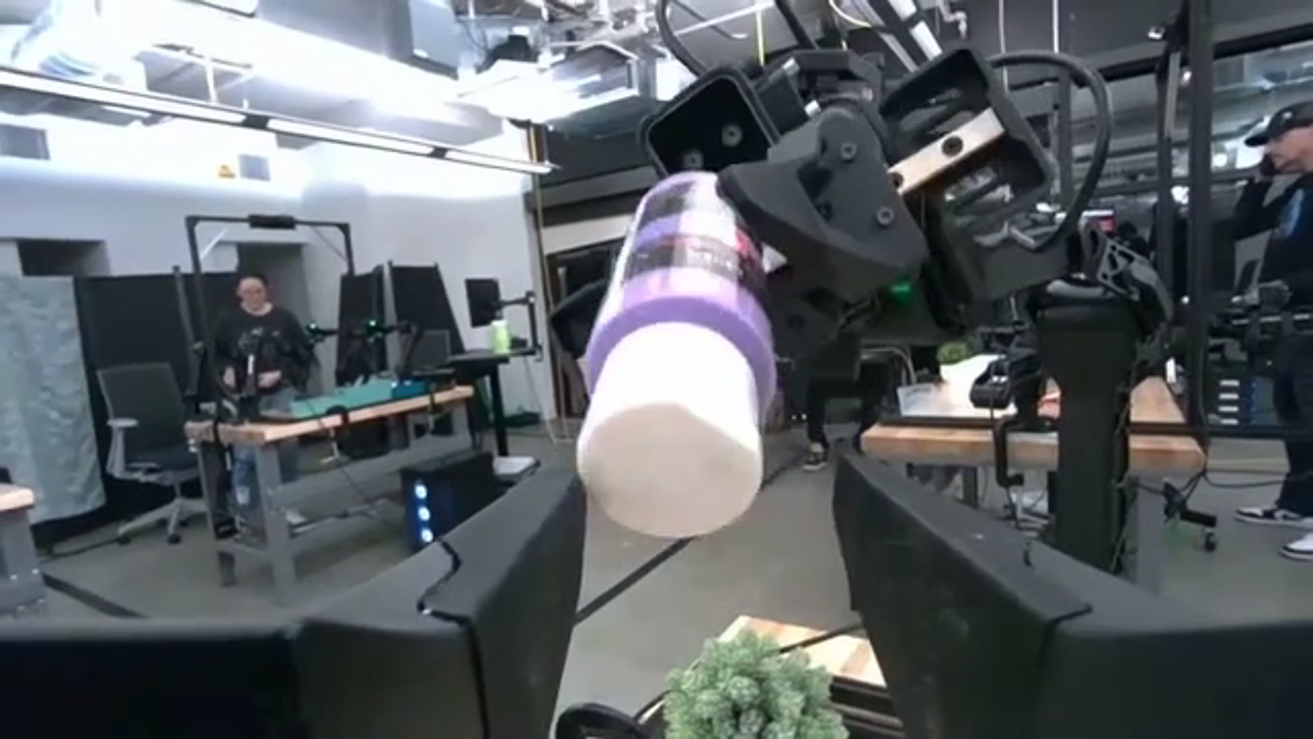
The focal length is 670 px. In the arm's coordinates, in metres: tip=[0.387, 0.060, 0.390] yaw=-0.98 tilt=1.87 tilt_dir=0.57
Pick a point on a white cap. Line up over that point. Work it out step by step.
White cap: at (673, 436)
Going straight down, the gripper lands at: (722, 491)
Gap right in the image ≈ -0.008 m
Gap up in the image ≈ -0.019 m (measured parallel to the ground, though from here the point appears above the landing spot)
Image right, in the arm's axes = (cos(yaw), sin(yaw)) = (cos(-0.98), sin(-0.98)) = (0.557, -0.830)
Image up, in the arm's axes = (-sin(yaw), cos(yaw)) = (0.830, 0.557)
Move = gap right · image right + gap up · image up = -0.008 · (0.557, -0.830) + (-0.019) · (0.830, 0.557) = (-0.020, -0.004) m
Target = tip + move = (0.387, 0.060) + (-0.020, -0.004) = (0.367, 0.056) m
Distance to move = √((-0.020)² + (-0.004)²) = 0.02040 m
Already lined up (within 0.02 m)? 0.02040 ≥ 0.02, so no
